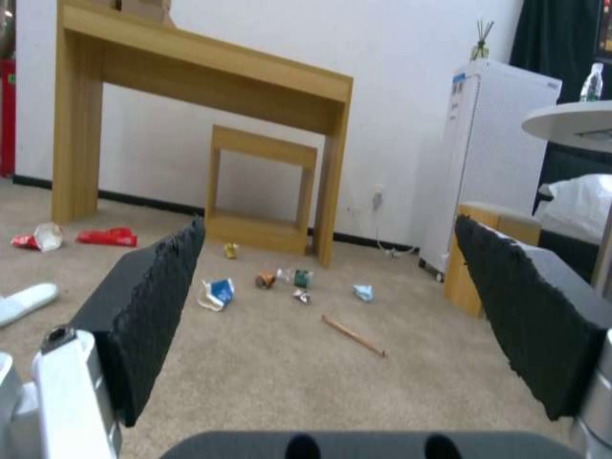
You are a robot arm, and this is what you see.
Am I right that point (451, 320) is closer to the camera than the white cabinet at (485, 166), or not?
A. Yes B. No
A.

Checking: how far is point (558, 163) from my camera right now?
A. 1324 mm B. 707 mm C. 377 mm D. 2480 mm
D.

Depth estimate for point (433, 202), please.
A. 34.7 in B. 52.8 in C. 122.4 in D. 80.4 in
D.

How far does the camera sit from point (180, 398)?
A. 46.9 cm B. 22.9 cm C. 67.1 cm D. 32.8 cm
C.

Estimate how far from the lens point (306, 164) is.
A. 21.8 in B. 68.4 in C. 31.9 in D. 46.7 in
B.

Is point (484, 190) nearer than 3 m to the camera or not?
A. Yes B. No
A.

